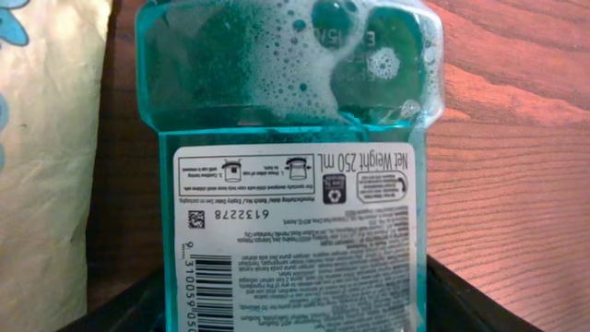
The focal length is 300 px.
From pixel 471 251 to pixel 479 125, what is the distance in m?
0.065

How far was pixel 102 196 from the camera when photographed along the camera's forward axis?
0.282ft

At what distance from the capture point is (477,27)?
147mm

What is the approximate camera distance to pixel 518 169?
16.6 centimetres

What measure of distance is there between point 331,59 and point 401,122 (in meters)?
0.021

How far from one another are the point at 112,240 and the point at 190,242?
4.1cm

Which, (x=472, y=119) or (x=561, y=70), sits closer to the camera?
(x=472, y=119)

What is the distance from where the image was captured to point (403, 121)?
69 millimetres

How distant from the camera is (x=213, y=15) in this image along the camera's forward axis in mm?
62

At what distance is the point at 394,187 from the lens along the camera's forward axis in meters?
0.066

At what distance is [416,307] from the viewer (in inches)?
2.77

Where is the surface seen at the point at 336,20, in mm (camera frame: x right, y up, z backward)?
(8, 31, -63)

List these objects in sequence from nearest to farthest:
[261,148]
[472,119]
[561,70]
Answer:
1. [261,148]
2. [472,119]
3. [561,70]

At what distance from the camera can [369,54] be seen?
6.5 cm

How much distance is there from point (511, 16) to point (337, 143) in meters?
0.160

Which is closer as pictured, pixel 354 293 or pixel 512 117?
pixel 354 293

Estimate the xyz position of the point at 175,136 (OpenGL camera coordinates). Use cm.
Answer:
(-2.6, 0.6, -6.3)
